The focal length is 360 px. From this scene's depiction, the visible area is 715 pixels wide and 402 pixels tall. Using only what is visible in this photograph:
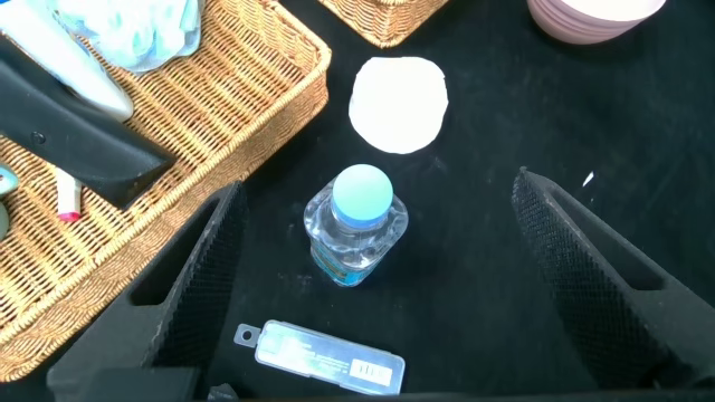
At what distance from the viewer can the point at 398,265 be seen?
1.112 ft

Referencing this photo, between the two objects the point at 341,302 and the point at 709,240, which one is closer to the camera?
the point at 341,302

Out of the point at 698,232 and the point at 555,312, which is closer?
the point at 555,312

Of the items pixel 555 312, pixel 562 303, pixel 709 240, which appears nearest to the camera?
pixel 562 303

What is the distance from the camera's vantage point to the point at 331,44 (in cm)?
41.8

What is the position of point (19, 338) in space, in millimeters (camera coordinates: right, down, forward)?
(-237, 100, 256)

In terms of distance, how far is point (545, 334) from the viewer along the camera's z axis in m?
0.327

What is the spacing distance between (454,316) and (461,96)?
0.783ft

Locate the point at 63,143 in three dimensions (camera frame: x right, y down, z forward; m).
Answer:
(-0.226, -0.044, 0.281)

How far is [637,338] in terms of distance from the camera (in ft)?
0.233

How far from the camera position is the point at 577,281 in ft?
0.294

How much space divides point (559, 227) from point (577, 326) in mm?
26

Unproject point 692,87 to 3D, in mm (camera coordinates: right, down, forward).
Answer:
(418, -137, 438)

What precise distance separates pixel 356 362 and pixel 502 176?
235 millimetres

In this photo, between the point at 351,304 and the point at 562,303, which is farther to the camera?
the point at 351,304

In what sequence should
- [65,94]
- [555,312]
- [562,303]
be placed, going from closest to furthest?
1. [562,303]
2. [65,94]
3. [555,312]

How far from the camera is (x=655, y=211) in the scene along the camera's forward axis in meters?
0.380

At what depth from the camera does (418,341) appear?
31.7 cm

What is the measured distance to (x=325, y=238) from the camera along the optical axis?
0.215 metres

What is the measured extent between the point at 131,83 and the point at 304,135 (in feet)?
0.593

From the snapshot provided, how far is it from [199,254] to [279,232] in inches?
10.15

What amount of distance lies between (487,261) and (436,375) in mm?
115

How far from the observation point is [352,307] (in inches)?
12.76
